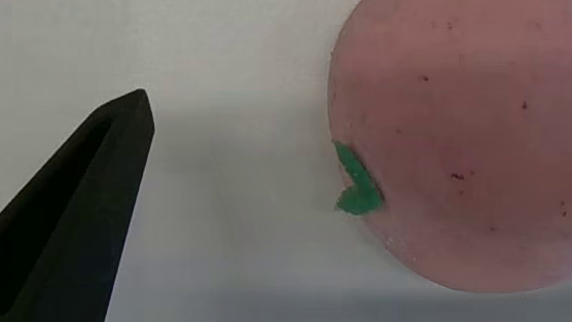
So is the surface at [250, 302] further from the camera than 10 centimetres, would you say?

Yes.

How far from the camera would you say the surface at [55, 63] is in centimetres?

18.7

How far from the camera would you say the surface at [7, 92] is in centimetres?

18.6

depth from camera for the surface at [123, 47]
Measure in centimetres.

18.9

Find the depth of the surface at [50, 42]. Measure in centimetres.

18.7

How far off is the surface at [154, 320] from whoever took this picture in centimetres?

19.6

